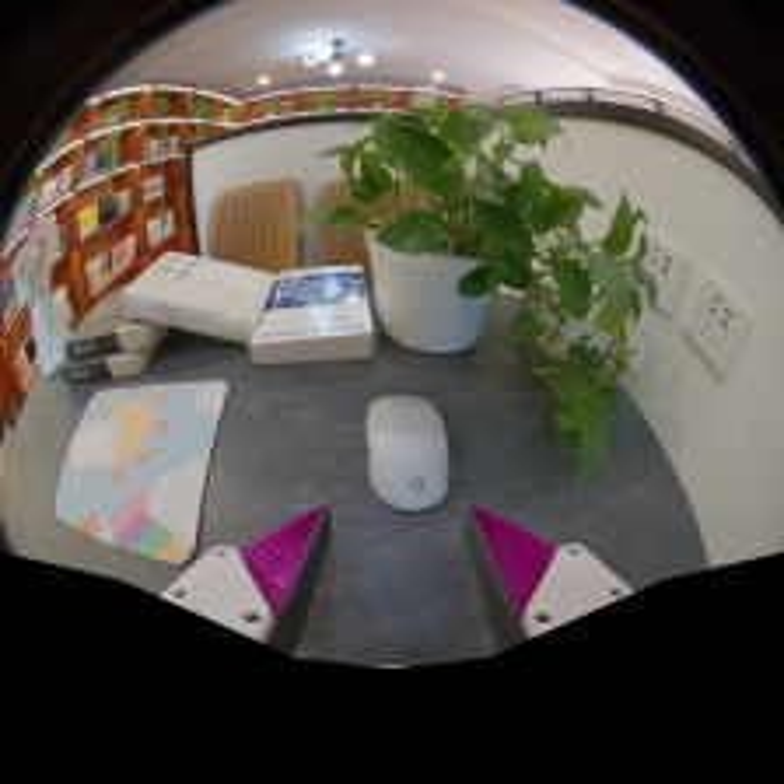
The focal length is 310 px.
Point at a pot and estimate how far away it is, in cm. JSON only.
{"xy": [432, 299], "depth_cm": 30.0}
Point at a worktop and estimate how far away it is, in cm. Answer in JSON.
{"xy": [299, 474], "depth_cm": 23.4}
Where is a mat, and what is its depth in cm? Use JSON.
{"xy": [141, 467], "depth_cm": 21.2}
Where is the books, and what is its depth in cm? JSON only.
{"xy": [316, 316], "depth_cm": 35.0}
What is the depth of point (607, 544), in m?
0.189
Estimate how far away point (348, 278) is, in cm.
43.4
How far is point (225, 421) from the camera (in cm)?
26.6
